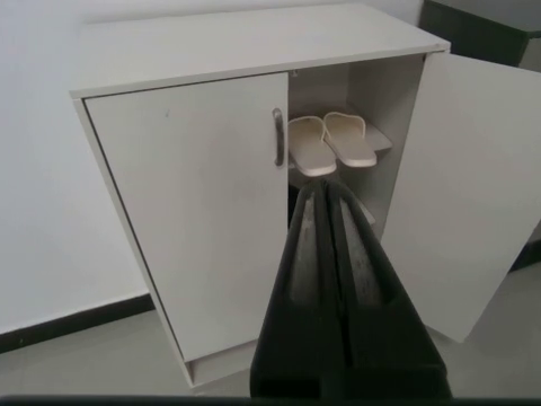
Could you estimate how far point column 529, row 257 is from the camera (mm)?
1278 mm.
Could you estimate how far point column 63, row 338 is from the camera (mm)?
1093 mm.
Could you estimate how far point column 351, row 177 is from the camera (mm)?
943 mm.
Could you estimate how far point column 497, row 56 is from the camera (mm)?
664 mm.
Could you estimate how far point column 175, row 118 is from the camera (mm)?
491 mm.
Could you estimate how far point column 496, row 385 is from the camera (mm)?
1009 mm.
